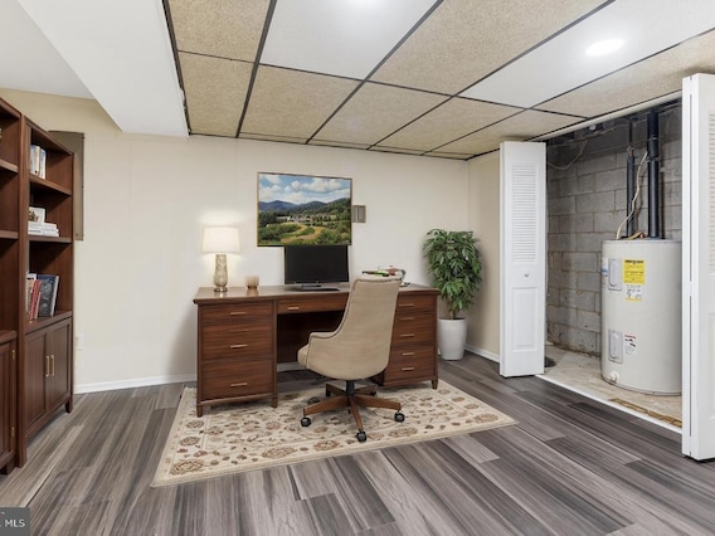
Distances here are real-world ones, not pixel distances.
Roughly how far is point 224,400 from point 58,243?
1.73 metres

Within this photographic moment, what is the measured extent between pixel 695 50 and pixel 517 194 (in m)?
1.67

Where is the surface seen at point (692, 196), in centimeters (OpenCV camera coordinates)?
(194, -41, 226)

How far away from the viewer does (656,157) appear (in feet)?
11.1

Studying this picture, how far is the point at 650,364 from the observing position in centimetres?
326

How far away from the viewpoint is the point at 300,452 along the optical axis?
2.31 m

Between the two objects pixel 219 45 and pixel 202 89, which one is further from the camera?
pixel 202 89

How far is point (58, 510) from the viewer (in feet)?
5.73

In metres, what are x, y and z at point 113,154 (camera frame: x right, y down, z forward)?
(-2.16, -1.01, 3.29)

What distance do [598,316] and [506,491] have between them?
2.94 meters

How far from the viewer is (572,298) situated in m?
4.49

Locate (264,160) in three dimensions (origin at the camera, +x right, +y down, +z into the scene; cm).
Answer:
(-94, -108, 379)

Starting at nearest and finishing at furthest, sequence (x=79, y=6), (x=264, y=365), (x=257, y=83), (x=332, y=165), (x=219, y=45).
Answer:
(x=79, y=6), (x=219, y=45), (x=257, y=83), (x=264, y=365), (x=332, y=165)

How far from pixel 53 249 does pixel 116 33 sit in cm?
179

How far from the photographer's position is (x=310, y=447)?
7.77ft

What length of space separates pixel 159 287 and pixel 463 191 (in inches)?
139

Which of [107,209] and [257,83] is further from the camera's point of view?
[107,209]

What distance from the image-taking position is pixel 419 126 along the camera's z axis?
3.41m

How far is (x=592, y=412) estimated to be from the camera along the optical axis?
2.94m

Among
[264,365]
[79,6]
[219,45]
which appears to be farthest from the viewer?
[264,365]

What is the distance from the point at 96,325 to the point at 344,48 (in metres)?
3.06

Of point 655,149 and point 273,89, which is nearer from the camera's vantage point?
point 273,89

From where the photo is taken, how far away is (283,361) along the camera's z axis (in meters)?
3.79
